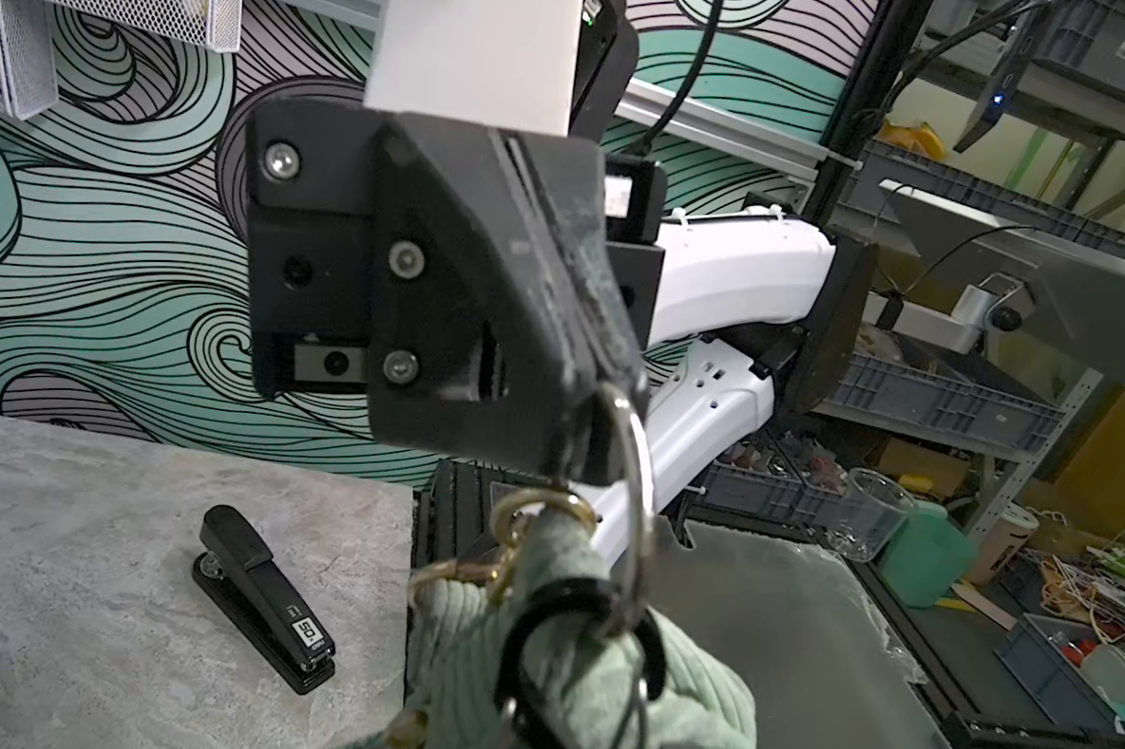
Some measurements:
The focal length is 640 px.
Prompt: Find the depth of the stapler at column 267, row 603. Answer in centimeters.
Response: ~46.9 centimeters

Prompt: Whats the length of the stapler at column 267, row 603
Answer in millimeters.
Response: ~150 millimeters

